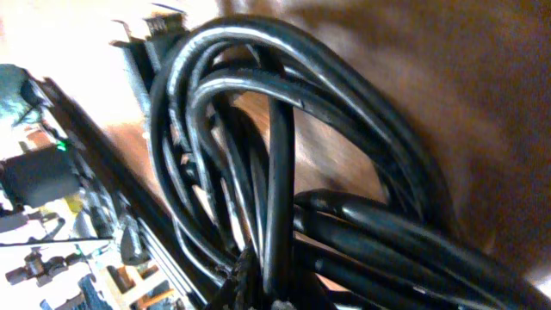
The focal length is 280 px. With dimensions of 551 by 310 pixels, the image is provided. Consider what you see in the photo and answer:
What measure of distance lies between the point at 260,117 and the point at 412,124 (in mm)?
60

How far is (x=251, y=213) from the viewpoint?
0.09m

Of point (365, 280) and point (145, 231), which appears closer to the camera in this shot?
point (365, 280)

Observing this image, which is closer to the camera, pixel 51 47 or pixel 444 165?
pixel 444 165

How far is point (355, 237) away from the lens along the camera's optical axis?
0.07 meters

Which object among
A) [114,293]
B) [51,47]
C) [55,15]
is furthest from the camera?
[114,293]

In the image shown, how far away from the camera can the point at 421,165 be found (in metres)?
0.06

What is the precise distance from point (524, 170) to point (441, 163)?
0.02 meters

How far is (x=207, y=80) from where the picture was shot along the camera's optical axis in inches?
3.35

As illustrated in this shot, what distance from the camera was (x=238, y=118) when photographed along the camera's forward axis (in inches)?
4.00

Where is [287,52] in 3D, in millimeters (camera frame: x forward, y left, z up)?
(68, -3, 25)

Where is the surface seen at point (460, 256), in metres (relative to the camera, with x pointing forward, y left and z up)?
(0.057, -0.039, -0.021)

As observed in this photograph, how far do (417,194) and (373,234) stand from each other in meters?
0.01

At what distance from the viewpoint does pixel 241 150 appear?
0.317 ft

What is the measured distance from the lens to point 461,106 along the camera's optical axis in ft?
0.21

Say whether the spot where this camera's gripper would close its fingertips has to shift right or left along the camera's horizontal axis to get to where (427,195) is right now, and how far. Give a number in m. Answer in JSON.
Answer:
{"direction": "right", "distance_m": 0.036}

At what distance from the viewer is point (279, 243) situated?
69 mm

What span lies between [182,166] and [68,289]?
201.2 cm

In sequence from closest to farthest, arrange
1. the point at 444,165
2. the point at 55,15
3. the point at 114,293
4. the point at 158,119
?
the point at 444,165 → the point at 158,119 → the point at 55,15 → the point at 114,293

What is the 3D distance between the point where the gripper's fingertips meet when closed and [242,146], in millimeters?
39

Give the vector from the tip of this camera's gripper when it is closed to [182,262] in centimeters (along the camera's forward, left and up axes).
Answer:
(13.0, 7.4, -5.3)

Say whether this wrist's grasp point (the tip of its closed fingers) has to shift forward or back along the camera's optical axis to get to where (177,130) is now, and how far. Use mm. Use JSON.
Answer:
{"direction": "forward", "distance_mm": 21}

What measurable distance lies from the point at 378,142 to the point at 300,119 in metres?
0.04

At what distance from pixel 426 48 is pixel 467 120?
0.02 meters

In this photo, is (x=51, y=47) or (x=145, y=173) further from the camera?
(x=51, y=47)

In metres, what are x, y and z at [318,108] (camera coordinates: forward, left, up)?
(0.068, -0.011, 0.011)

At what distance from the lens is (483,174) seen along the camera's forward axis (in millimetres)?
67
